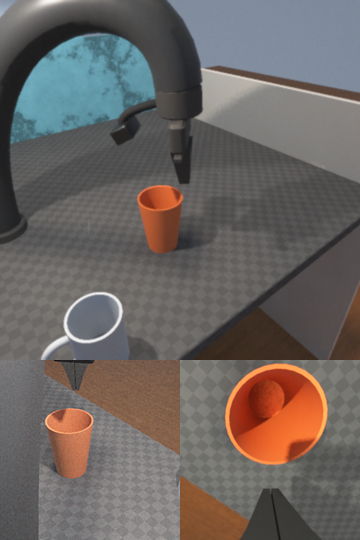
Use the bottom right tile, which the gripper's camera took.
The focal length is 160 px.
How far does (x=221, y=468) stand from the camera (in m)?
0.277

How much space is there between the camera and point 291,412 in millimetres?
201

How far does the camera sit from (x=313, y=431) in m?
0.147

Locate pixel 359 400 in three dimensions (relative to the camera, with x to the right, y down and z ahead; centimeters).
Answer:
(13.2, -7.4, 24.7)

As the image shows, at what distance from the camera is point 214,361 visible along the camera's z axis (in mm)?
202

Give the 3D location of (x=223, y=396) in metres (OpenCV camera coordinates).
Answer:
(-0.068, -0.078, 0.222)

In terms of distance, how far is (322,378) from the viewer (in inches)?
8.93

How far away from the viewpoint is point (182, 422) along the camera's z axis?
0.233 meters

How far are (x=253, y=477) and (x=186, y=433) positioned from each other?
139mm

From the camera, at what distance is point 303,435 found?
160 mm

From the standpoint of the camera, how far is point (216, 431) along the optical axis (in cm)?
24.4

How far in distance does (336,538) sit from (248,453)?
0.383 meters

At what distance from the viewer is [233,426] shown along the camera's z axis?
0.456 ft

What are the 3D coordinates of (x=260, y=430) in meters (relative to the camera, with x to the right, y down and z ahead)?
(-0.013, -0.025, 0.199)
